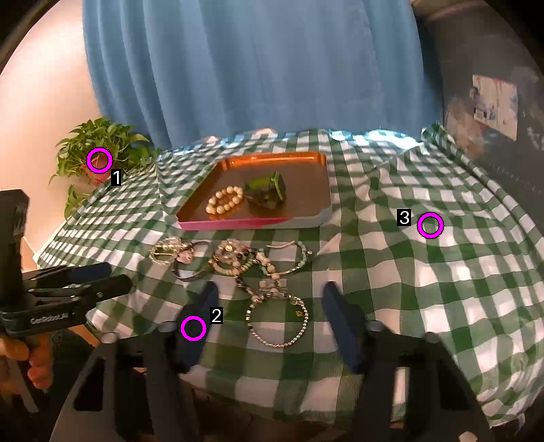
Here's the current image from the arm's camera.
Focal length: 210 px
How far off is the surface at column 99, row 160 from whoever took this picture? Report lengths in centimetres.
52.9 centimeters
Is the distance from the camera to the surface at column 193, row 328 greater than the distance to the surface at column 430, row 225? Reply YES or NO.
NO
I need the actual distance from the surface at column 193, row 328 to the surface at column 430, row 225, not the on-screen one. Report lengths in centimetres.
28.2 centimeters
